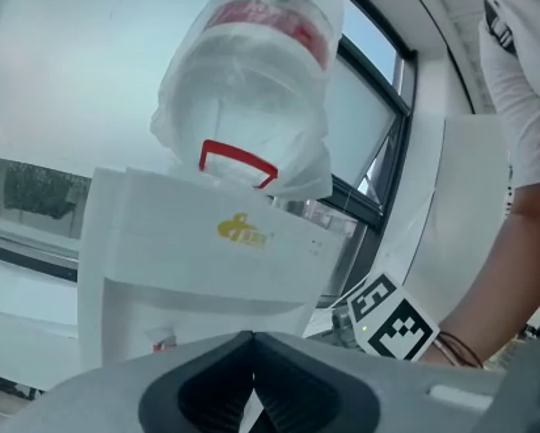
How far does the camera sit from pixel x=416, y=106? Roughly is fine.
Roughly 1254 mm from the viewpoint.
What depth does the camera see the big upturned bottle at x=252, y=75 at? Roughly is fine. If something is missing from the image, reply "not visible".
Maybe 225 mm.
